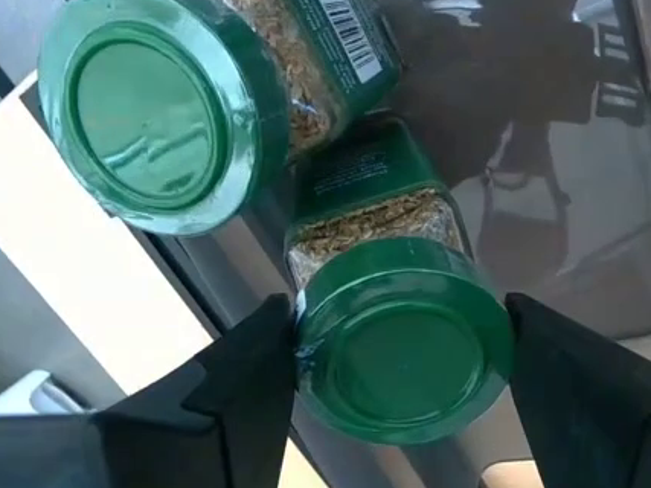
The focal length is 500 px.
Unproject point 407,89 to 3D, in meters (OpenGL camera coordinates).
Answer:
(0.030, 0.057, -0.178)

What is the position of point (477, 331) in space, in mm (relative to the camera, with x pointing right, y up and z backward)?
(28, -16, -89)

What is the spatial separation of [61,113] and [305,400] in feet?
0.227

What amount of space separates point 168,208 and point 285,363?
0.118ft

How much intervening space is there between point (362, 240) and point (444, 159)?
0.093m

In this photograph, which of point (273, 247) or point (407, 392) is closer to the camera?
point (407, 392)

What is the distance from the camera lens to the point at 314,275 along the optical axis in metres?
0.101

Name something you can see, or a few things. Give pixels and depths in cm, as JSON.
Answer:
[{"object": "green-lidded jar", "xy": [380, 220], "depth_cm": 11.1}]

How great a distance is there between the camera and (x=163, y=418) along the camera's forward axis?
0.058 metres

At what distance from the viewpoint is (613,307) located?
0.193m

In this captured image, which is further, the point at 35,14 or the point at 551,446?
the point at 35,14

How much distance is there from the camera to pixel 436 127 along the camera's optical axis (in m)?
0.181

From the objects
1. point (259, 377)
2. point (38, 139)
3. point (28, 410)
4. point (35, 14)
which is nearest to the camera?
point (259, 377)

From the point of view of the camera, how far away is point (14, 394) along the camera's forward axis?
5.908 feet

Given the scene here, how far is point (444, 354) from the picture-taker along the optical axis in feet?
0.299

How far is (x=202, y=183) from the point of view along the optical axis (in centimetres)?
8.9

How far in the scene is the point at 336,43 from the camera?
120mm

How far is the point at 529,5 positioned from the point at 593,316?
0.124m
